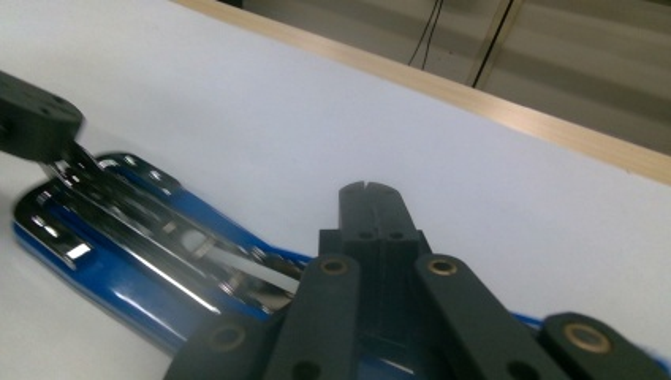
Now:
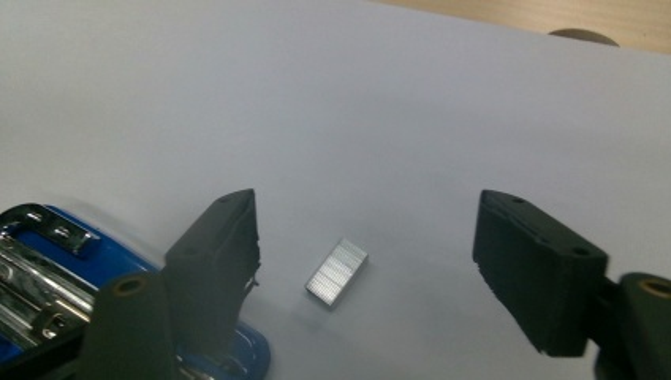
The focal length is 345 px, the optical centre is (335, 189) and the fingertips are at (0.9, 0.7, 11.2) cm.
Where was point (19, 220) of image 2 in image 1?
[117, 162]
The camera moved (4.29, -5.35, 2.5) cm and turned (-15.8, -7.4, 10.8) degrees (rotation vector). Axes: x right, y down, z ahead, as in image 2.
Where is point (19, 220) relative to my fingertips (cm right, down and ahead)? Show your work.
Same point in image 1: (117, 162)
Lens distortion: small
With the camera's turn undone = (117, 162) rotated by (15.8, 7.4, -10.8) degrees = (157, 105)
Parallax in x = 157 − 19 = 138 px
Pixels from centre = 157 − 335 = -178 px
Depth = (focal length × move right − pixels from centre × move ahead) ÷ parallax = (345 × 4.29 − (-178) × 2.5) ÷ 138 = (1480.05 − (-445)) ÷ 138 = 1925.05 ÷ 138 = 13.9 cm
Right of the camera = (x − centre x) × depth ÷ focal length = (19 − 335) × 13.9 ÷ 345 = -12.7 cm
Down from the camera = (y − centre y) × depth ÷ focal length = (220 − 189) × 13.9 ÷ 345 = 1.2 cm
From the fingertips = (right, down, depth) − fingertips = (-12.7, 1.2, 13.9) − (0.9, 0.7, 11.2) = (-13.6, 0.5, 2.7) cm
Between the fingers? no
